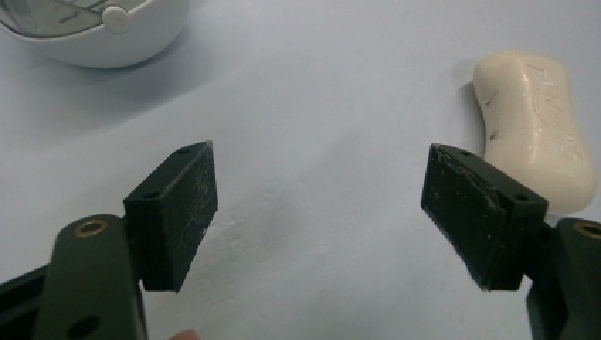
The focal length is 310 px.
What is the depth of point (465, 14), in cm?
22.1
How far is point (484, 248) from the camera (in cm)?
7.8
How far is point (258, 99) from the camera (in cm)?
16.9
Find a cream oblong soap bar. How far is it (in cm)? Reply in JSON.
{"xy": [537, 150], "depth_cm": 14.0}
